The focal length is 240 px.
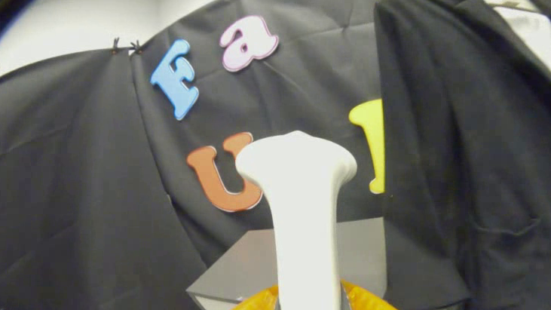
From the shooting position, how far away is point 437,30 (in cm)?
19.6

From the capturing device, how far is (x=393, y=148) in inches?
11.76

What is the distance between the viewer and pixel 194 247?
91.0 cm

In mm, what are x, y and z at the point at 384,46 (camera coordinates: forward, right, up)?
(265, 132, 170)

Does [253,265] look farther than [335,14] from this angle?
No

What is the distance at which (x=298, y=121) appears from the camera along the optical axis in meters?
0.706

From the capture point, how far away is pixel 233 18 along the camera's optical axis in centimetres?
71.1

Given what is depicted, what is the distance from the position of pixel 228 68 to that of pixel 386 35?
1.919 feet

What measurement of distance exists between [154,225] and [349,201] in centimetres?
69.1

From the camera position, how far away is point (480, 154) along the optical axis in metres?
0.184

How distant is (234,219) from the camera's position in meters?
0.838

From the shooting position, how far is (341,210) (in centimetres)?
70.3

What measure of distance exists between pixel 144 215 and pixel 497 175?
935mm

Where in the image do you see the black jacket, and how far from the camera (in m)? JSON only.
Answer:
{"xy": [489, 154], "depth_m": 0.175}

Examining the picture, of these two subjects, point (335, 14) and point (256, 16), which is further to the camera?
point (256, 16)

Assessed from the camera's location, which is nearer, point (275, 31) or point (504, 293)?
point (504, 293)

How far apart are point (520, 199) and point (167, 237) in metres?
0.985

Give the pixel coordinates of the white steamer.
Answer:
(305, 244)

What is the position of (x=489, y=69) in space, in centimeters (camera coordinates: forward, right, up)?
(16.5, 21.6, 11.9)
